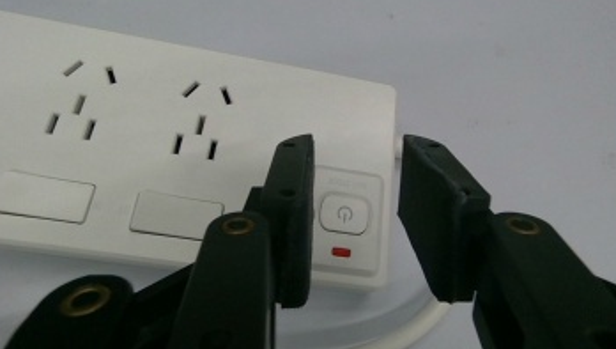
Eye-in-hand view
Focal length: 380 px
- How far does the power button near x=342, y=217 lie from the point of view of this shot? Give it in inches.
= 5.5
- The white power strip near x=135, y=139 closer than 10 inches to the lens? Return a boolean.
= True
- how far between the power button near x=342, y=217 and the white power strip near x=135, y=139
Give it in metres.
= 0.081
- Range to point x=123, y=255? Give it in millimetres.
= 131
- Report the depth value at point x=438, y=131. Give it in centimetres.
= 18.7
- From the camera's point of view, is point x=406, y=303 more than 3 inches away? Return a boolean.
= True
